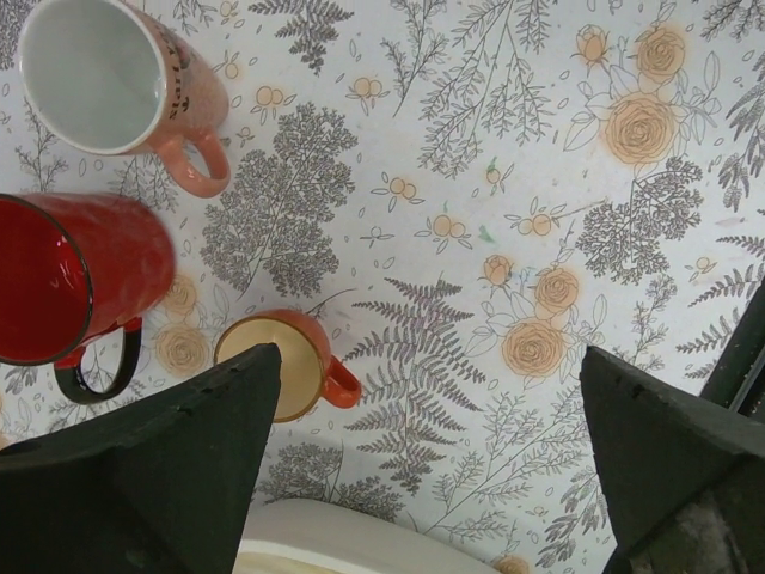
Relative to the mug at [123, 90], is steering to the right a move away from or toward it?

Away from.

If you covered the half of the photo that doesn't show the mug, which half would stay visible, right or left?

Left.

